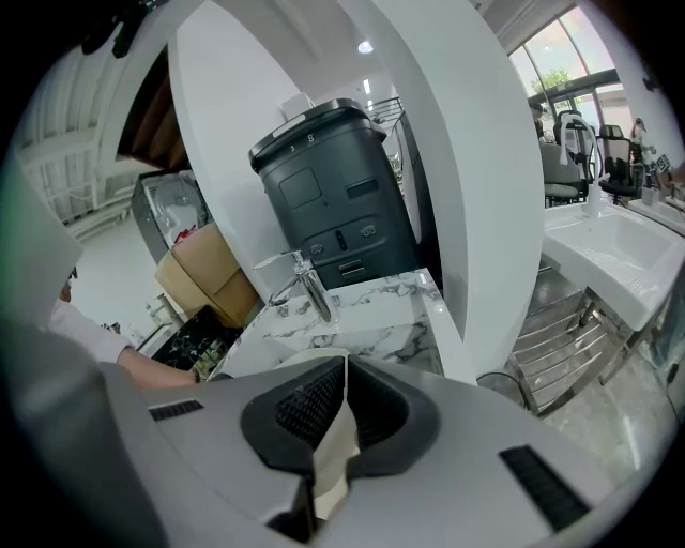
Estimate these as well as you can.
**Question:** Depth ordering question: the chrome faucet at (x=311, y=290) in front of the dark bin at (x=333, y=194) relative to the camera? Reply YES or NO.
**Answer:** YES

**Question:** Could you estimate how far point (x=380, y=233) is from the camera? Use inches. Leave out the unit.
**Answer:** 24.6

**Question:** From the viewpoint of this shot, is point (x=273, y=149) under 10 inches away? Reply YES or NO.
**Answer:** NO

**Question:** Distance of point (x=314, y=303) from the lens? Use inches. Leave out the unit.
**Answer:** 12.7

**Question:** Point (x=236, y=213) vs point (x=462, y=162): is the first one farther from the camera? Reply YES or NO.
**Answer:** YES

